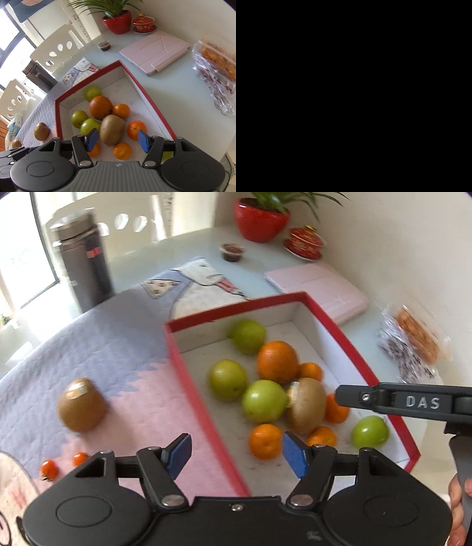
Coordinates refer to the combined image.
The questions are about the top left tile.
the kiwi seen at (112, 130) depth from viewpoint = 21 centimetres
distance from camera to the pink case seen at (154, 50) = 35 centimetres
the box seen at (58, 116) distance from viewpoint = 26 centimetres
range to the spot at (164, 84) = 29 centimetres
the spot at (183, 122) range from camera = 23 centimetres
